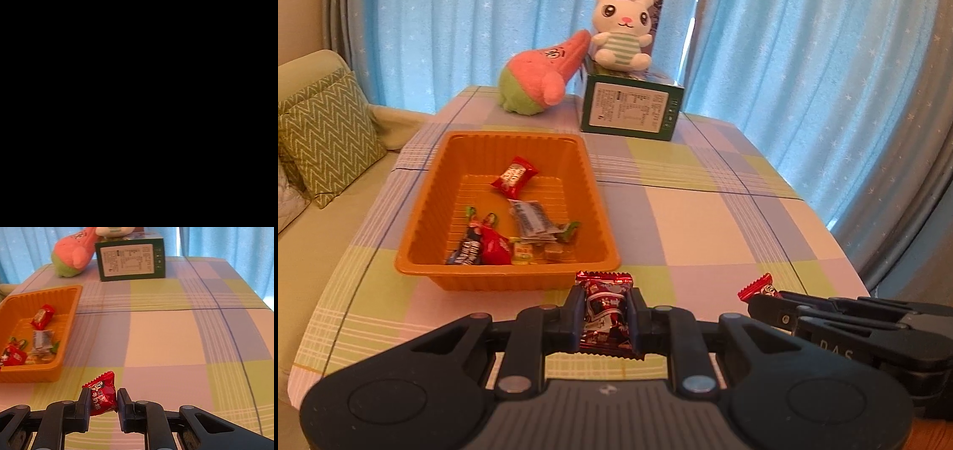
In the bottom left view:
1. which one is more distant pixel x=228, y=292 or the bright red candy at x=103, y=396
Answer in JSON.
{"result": "pixel x=228, y=292"}
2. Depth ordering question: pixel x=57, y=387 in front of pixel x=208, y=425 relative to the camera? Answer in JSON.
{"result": false}
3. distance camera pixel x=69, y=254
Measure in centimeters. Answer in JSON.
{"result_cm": 62.8}
